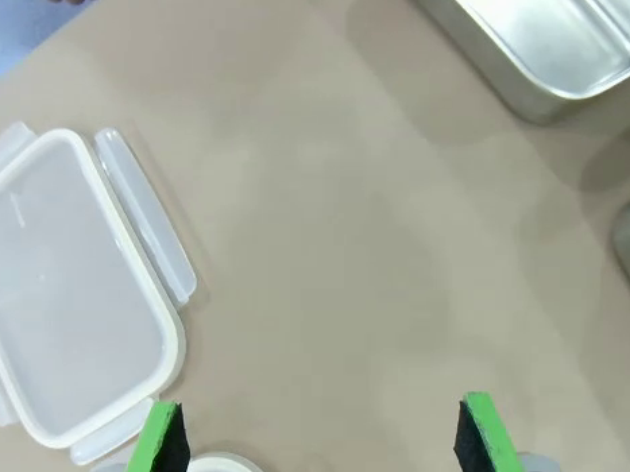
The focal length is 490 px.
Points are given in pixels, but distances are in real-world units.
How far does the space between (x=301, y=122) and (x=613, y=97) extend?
194mm

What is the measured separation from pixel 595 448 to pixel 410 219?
16.5 cm

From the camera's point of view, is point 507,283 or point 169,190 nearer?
point 507,283

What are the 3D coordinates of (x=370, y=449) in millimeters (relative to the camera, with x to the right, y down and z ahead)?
(29, 110, 235)

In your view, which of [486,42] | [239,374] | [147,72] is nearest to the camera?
[486,42]

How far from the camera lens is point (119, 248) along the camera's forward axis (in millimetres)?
268

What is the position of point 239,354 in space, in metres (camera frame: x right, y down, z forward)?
(-0.041, 0.063, 0.254)

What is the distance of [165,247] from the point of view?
0.264m

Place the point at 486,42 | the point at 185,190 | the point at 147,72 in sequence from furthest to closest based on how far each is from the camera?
the point at 147,72 > the point at 185,190 > the point at 486,42

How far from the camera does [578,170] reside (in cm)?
25.1

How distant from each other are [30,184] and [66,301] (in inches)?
3.41

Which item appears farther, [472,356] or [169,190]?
[169,190]

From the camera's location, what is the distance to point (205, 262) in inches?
10.46

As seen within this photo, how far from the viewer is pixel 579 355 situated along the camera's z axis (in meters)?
0.231

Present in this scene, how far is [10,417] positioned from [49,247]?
11.5cm

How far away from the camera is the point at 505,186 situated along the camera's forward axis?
0.833 ft

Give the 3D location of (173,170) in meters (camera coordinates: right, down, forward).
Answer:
(-0.083, -0.039, 0.279)

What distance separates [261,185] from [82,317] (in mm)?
131

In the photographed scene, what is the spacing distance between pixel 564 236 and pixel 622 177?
0.056 metres

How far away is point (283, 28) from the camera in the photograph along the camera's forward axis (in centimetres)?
29.0

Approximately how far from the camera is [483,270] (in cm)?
24.7

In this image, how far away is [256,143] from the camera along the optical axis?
0.276m

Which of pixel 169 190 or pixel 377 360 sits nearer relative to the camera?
pixel 377 360
